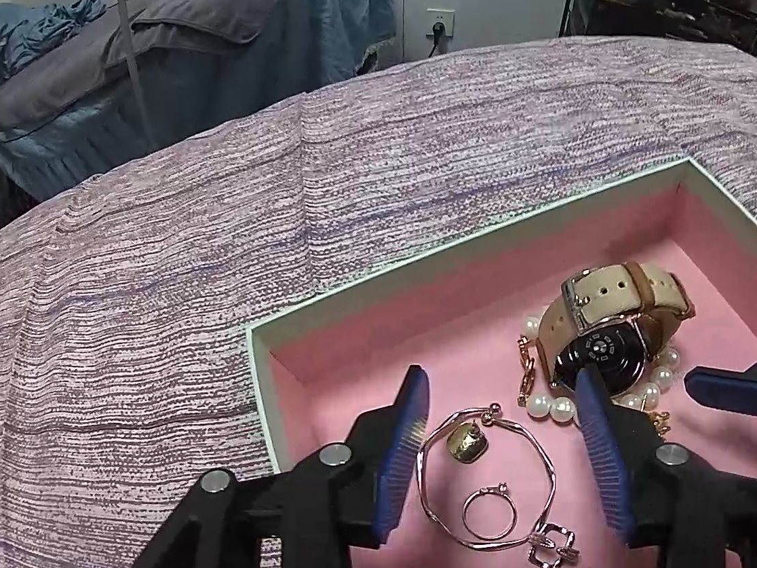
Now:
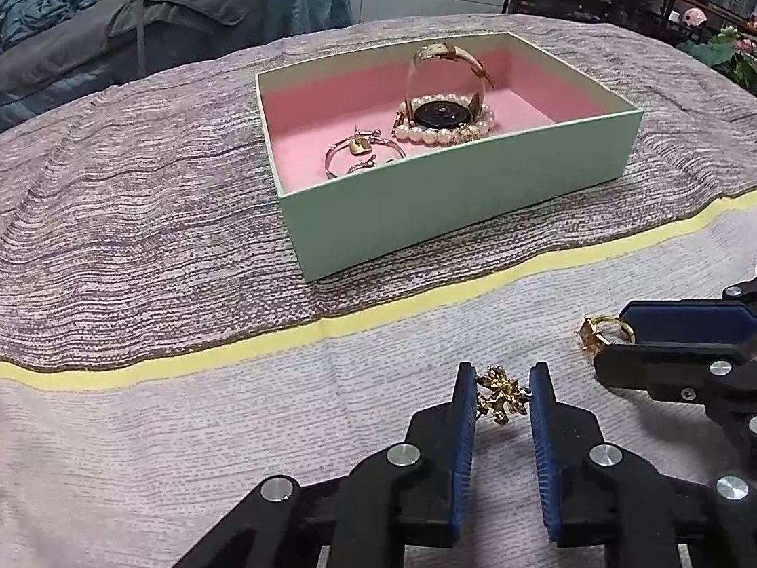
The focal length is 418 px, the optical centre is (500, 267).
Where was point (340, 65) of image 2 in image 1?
[408, 283]
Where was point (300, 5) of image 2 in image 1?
[331, 6]
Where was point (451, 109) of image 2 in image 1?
[613, 343]
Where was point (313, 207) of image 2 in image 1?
out of view
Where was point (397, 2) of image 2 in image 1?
out of view
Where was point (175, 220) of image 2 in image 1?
out of view
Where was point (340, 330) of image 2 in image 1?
out of view
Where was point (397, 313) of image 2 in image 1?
out of view
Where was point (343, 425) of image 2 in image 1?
out of view
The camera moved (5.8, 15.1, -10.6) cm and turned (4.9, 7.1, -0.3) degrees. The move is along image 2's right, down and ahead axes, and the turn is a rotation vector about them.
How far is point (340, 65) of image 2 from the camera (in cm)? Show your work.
Match in image 1: (408, 283)
Lens distortion: too large to triangulate
Depth by eye ≈ 24.0 cm
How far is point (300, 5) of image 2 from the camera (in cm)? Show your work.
Match in image 1: (331, 6)
Lens distortion: too large to triangulate
Depth by eye ≈ 68.6 cm
